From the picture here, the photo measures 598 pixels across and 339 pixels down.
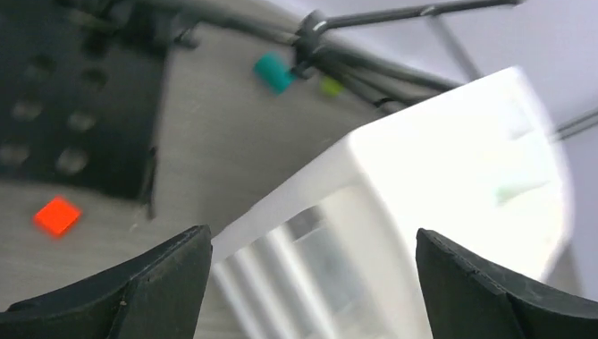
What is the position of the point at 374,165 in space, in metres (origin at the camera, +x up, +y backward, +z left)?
(0.002, -0.206, -0.041)

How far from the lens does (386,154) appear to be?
8.46 inches

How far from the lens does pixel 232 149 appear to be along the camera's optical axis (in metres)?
0.474

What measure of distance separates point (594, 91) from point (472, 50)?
321 mm

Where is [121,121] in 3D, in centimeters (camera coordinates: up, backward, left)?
(5.0, -41.7, 18.6)

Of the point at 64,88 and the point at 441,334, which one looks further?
the point at 64,88

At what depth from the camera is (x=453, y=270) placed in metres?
0.104

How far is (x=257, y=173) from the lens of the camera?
477 mm

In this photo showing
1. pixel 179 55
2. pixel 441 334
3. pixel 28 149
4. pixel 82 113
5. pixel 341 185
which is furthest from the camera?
pixel 179 55

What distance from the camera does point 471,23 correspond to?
0.652 metres

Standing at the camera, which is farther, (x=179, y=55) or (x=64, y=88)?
(x=179, y=55)

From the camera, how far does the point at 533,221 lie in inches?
12.59

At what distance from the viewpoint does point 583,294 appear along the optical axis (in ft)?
2.459

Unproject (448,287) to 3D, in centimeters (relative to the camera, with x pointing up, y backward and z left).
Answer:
(-3.4, -10.7, -4.3)

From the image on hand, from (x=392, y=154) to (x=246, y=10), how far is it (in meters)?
0.440

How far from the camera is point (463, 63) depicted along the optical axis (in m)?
0.737

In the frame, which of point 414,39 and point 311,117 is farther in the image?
point 414,39

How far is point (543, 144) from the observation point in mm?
333

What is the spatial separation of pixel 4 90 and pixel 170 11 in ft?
0.560

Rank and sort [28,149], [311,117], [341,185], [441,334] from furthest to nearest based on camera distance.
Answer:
[311,117] > [28,149] > [341,185] > [441,334]

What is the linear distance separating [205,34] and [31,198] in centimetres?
28.7

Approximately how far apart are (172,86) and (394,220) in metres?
0.355

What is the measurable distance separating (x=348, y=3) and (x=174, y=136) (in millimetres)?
372
